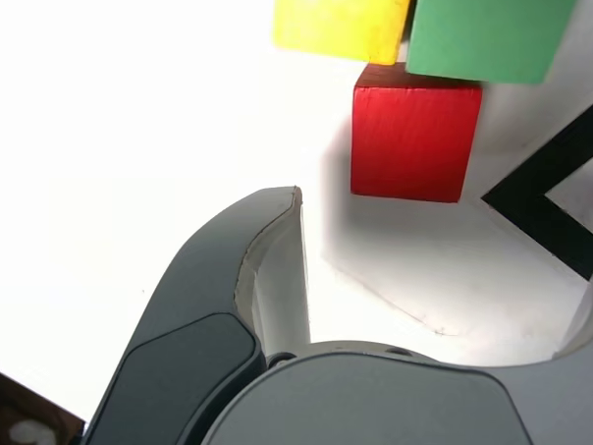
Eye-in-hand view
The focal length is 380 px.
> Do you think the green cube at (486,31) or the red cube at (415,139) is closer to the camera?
the green cube
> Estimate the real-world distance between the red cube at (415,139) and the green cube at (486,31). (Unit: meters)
0.04 meters
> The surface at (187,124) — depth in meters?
0.19 meters
